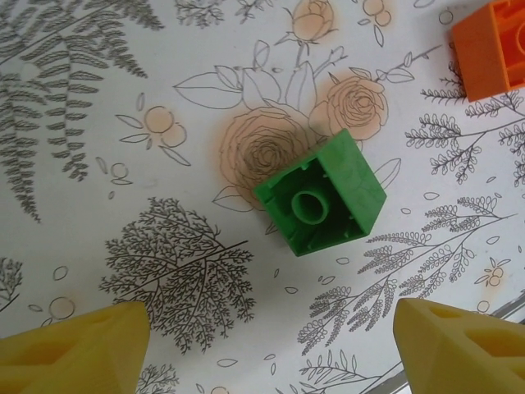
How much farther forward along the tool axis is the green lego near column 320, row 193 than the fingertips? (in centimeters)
The green lego near column 320, row 193: 2.8 centimeters.
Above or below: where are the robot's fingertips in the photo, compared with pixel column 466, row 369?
In the photo, the robot's fingertips are above pixel column 466, row 369.
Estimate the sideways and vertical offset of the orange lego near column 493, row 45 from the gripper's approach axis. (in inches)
The gripper should go 3.2 inches to the right and 2.8 inches up.
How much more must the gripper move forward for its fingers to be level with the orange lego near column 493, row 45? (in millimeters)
57 millimeters or so.
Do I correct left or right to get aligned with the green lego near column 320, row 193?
Right for the green lego near column 320, row 193.
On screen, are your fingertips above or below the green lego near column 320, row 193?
The fingertips appear below the green lego near column 320, row 193 in the image.
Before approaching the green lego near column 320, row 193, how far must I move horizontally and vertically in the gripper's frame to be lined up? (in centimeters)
The sideways and vertical offset from the gripper's axis to the green lego near column 320, row 193 is 1.7 centimeters to the right and 2.6 centimeters up.
